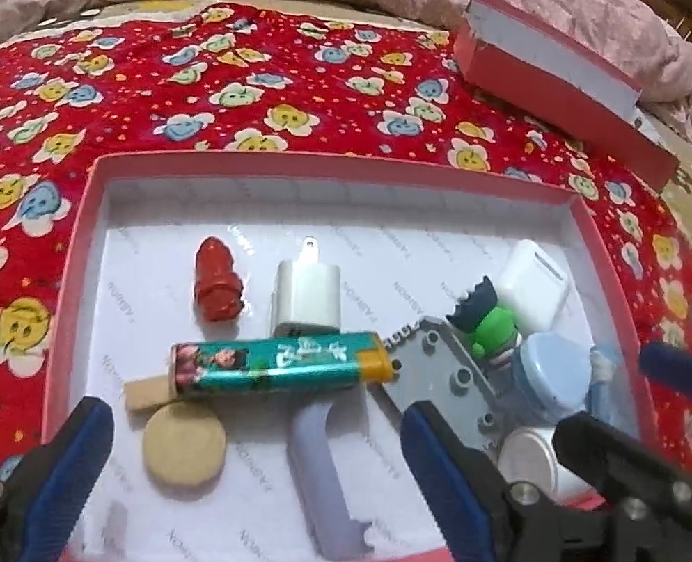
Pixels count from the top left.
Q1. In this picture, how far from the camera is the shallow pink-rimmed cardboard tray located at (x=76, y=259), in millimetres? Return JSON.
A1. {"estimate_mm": 141}

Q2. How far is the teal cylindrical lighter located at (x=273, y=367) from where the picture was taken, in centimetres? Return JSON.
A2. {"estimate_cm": 14.2}

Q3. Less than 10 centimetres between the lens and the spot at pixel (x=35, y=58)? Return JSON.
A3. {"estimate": false}

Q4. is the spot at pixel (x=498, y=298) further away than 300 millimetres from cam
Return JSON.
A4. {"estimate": false}

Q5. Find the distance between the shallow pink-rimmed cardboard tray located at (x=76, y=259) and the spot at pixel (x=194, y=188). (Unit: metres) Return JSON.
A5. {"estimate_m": 0.068}

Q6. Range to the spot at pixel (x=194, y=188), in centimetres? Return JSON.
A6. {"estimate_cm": 18.9}

